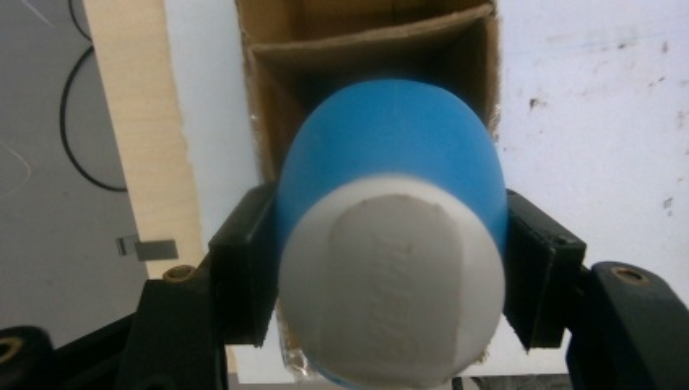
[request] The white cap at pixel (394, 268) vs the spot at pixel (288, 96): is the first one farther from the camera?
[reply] No
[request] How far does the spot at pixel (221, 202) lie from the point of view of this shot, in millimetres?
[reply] About 335mm
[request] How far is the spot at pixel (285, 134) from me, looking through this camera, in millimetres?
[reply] About 179mm
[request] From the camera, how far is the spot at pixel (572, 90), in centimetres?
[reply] About 28.4cm
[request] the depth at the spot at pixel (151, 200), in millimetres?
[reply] About 352mm
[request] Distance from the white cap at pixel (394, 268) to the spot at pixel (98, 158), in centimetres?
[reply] About 121.2cm
